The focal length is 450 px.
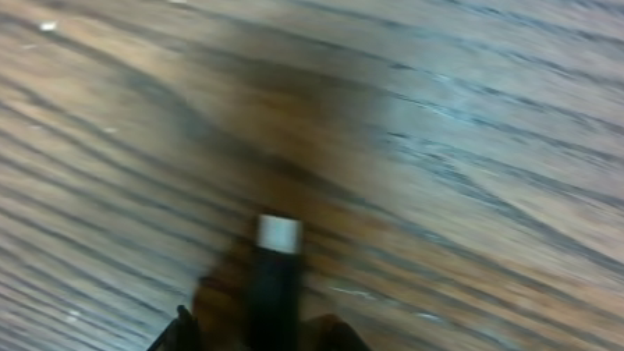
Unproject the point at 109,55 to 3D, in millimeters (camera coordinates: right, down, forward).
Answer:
(-44, -26, 94)

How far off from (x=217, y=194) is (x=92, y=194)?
28mm

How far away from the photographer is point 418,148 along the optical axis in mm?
95

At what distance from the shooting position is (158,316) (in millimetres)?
98

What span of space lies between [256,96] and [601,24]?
0.226 feet

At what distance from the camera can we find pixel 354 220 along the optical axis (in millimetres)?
96

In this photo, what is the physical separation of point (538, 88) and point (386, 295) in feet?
0.170

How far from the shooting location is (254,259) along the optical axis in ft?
0.317

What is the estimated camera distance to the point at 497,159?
0.095 meters

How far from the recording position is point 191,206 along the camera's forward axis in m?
0.096

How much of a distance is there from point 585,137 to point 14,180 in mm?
122

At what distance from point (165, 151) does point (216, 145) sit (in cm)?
1.1

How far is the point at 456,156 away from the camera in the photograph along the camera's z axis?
0.095 m

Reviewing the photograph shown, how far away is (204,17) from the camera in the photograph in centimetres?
9.3

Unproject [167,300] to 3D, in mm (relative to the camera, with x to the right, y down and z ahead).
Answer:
(-32, 28, 98)

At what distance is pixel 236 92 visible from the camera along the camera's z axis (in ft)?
0.309

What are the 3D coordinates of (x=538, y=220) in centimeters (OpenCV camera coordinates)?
(4.6, 0.9, 9.6)

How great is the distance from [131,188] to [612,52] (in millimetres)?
102
